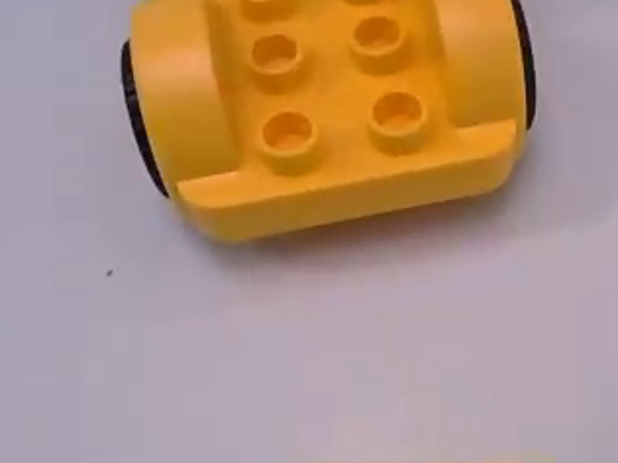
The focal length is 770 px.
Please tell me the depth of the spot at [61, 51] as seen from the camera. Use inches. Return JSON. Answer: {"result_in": 6.7}
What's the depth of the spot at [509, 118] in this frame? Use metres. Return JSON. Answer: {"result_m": 0.115}
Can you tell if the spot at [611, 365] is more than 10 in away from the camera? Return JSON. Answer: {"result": false}
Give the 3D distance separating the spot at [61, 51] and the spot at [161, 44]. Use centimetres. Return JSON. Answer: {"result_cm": 6.1}
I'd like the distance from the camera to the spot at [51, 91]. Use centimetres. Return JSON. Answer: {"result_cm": 16.4}
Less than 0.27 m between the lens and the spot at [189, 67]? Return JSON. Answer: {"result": true}
